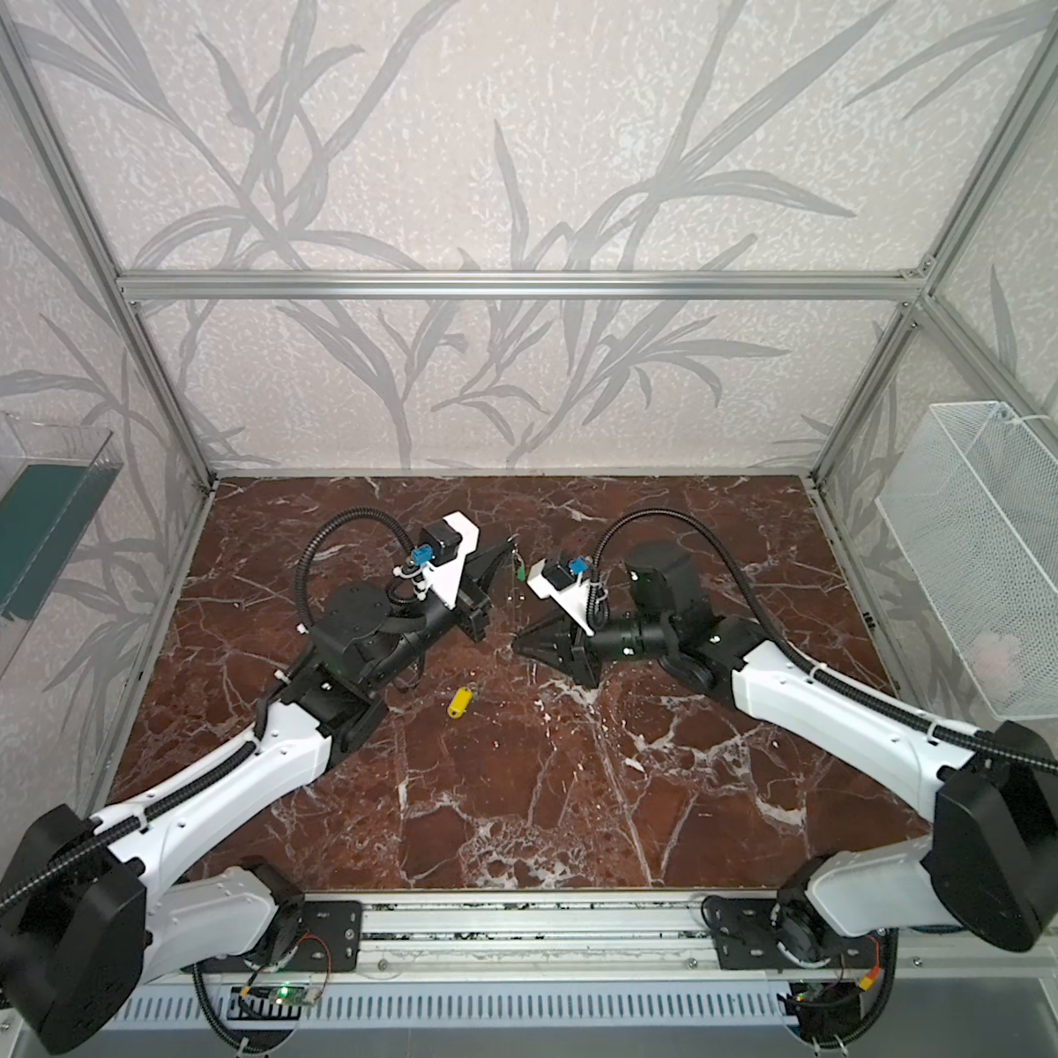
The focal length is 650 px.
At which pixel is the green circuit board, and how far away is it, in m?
(290, 994), 0.718 m
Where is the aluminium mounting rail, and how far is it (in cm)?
(458, 938), 76.9 cm
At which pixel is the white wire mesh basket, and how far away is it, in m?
(1041, 630), 0.771 m
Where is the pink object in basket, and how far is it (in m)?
(998, 664), 0.745 m
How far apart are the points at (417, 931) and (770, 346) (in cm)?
100.9
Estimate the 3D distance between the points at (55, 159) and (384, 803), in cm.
91.7
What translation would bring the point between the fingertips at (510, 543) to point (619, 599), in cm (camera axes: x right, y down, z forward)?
11.7, 6.1, 0.0
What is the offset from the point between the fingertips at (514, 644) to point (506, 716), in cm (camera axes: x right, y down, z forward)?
-0.4, 13.2, 16.4
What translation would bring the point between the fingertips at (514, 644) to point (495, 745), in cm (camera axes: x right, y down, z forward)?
-2.0, 16.5, 13.8
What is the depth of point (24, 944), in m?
0.421
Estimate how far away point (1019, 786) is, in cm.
46.8
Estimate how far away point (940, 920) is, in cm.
51.2
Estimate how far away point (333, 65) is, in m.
0.774
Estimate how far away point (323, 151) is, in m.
0.843
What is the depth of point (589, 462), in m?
1.265
